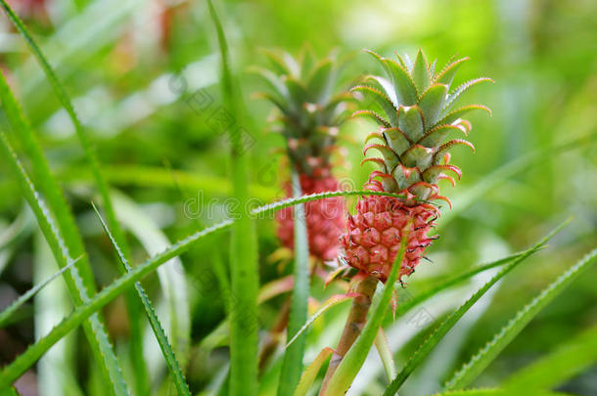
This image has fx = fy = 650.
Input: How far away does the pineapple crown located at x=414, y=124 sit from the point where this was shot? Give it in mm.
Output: 335 millimetres from the camera.
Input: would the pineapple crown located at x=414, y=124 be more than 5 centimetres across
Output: Yes.
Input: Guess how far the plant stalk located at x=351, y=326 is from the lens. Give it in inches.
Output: 13.5 inches, roughly.
